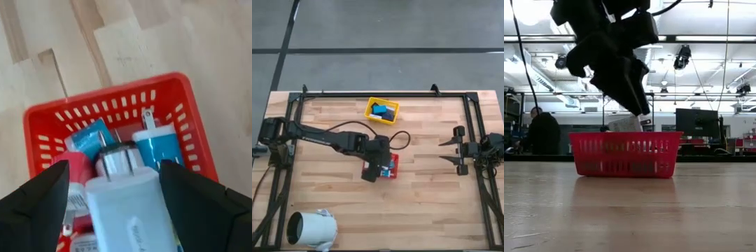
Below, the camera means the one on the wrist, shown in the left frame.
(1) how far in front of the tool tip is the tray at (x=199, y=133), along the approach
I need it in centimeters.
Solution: 3.0 centimeters
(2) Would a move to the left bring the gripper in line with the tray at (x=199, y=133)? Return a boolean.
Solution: False
